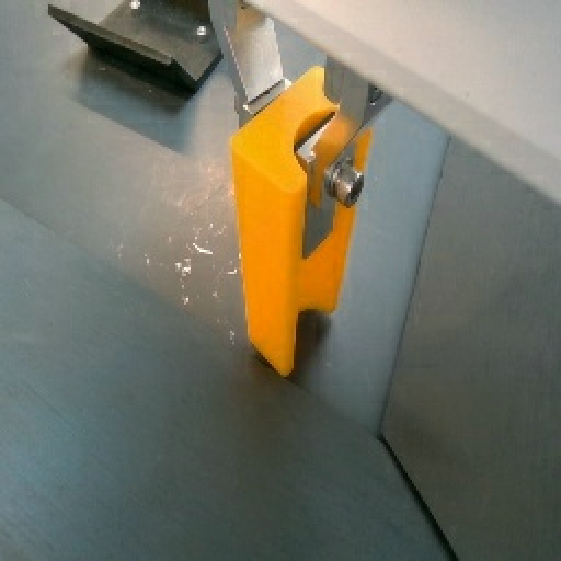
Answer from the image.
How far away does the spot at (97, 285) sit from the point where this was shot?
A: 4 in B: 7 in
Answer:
B
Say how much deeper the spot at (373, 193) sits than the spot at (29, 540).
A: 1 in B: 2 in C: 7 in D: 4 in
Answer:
C
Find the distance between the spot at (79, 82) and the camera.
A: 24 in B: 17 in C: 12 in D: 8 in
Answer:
C
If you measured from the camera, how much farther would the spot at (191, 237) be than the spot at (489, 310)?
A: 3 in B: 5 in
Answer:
A
